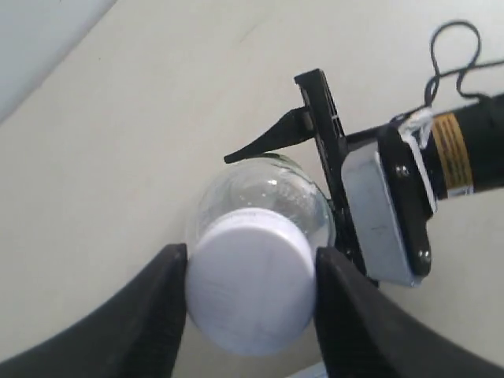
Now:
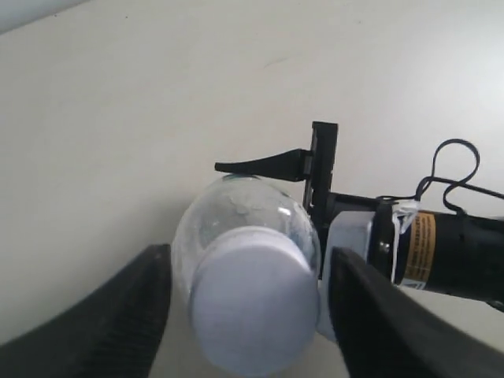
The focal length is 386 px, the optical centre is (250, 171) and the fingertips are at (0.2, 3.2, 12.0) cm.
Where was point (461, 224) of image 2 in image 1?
[486, 110]
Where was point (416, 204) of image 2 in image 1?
[426, 111]
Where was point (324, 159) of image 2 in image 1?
[320, 108]
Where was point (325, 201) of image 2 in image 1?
[337, 148]
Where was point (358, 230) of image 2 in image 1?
[368, 165]
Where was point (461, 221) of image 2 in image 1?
[485, 107]
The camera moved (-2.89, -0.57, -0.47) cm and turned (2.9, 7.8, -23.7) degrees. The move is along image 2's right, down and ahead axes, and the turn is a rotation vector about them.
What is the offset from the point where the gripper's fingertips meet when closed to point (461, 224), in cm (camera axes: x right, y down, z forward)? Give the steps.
In image 1: (486, 110)
Lens distortion: small
Corrected for the turn = (486, 110) rotated by (-2.9, -7.8, 23.7) degrees = (420, 215)
Parallax in x = 420 - 461 = -41 px
Pixels from centre = 420 - 250 = 170 px
Depth = (focal length * move right - pixels from centre * move ahead) / parallax = (386 * (-2.89) - 170 * (-0.47)) / (-41) = (-1115.54 - (-79.9)) / (-41) = -1035.64 / (-41) = 25.3 cm
Right of the camera ≈ 13.6 cm
Down from the camera ≈ 3.5 cm
From the fingertips = (right, down, depth) - fingertips = (13.6, 3.5, 25.3) - (0.2, 3.2, 12.0) = (13.4, 0.3, 13.3) cm
Between the fingers? no
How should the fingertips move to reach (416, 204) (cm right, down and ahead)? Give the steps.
In image 1: (426, 111)
Lens distortion: small
Corrected for the turn = (426, 111) rotated by (-2.9, -7.8, 23.7) degrees = (372, 194)
Parallax in x = 372 - 416 = -44 px
Pixels from centre = 372 - 250 = 122 px
Depth = (focal length * move right - pixels from centre * move ahead) / parallax = (386 * (-2.89) - 122 * (-0.47)) / (-44) = (-1115.54 - (-57.34)) / (-44) = -1058.2 / (-44) = 24.1 cm
Right of the camera ≈ 10.2 cm
Down from the camera ≈ 2.0 cm
From the fingertips = (right, down, depth) - fingertips = (10.2, 2.0, 24.1) - (0.2, 3.2, 12.0) = (10.0, -1.2, 12.1) cm
Between the fingers? no
